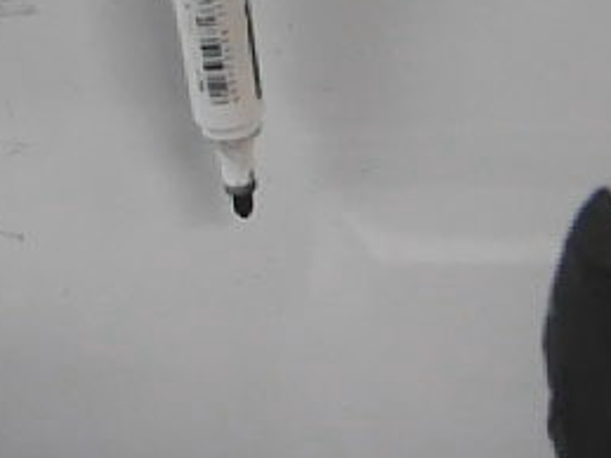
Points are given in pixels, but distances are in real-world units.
(1) How far off is the spot at pixel (x=24, y=324) from the spot at pixel (x=343, y=326)?
Solution: approx. 0.077 m
(2) How far into the scene is the spot at pixel (x=24, y=324), counting from the camera?
Solution: approx. 0.281 m
(3) What depth would a depth sensor at the camera report for the spot at pixel (x=508, y=55)?
Solution: approx. 0.253 m
(4) How far is it from the spot at pixel (x=581, y=388) over to the spot at pixel (x=475, y=93)?
Solution: approx. 0.153 m
(5) Depth reading at the spot at pixel (x=564, y=308)?
Solution: approx. 0.115 m
(6) Please tell me the depth of the spot at pixel (x=581, y=388) as seen from the camera.
Solution: approx. 0.111 m
(7) The spot at pixel (x=24, y=369) is how far from the camera?
Solution: approx. 0.288 m
